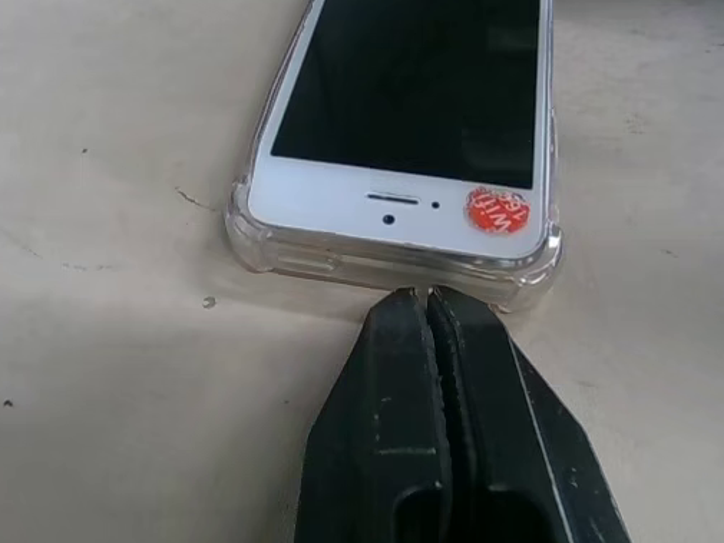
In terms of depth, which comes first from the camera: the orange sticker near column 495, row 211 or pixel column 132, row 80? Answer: The orange sticker near column 495, row 211
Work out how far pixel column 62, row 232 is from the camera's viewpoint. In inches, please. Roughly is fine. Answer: 4 in
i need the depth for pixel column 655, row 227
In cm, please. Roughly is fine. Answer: 11 cm
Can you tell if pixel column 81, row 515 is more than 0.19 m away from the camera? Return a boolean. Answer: False
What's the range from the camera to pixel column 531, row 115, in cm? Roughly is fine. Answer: 11 cm
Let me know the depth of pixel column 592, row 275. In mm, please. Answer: 107 mm
